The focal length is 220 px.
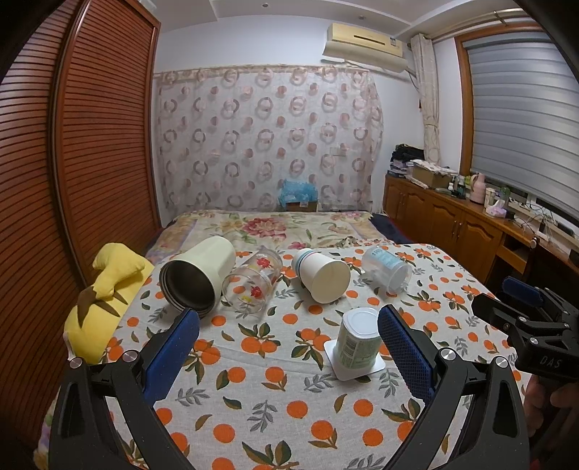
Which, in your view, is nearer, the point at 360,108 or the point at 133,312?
the point at 133,312

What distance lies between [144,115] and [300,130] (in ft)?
4.825

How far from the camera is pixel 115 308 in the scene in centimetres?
41.0

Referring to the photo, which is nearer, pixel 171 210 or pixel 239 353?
pixel 239 353

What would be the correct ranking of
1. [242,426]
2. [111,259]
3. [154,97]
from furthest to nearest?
[154,97] > [111,259] > [242,426]

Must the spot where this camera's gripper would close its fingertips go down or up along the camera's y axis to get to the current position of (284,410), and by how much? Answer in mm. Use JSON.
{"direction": "down", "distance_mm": 129}

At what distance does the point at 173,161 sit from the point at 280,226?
1.463 m

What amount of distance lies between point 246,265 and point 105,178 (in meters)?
0.884

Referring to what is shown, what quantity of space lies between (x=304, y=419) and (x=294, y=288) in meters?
0.221

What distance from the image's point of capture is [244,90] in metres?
1.726

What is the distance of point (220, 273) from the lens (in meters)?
0.306

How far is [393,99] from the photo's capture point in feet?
6.082

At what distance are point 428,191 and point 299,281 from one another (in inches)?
66.76

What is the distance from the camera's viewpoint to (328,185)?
221.9cm

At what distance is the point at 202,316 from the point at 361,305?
238mm

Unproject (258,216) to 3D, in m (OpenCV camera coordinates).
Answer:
(-0.209, -0.198, 1.496)

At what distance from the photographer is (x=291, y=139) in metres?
2.004

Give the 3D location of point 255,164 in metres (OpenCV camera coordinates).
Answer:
(-0.330, -0.798, 2.070)

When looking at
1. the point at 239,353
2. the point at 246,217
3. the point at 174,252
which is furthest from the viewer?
the point at 246,217

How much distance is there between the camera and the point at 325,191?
2.243 m

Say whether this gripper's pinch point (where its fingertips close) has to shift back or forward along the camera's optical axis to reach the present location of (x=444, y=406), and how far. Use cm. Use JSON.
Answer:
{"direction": "back", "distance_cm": 9.2}

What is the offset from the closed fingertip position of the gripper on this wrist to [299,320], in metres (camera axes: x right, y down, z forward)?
(0.015, 0.069, 0.168)

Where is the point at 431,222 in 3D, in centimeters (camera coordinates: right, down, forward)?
(117.2, -19.6, 156.6)

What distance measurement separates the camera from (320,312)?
312 mm

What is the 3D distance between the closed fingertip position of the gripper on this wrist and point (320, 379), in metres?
0.142

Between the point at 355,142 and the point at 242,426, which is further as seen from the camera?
the point at 355,142

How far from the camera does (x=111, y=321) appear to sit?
0.373 m
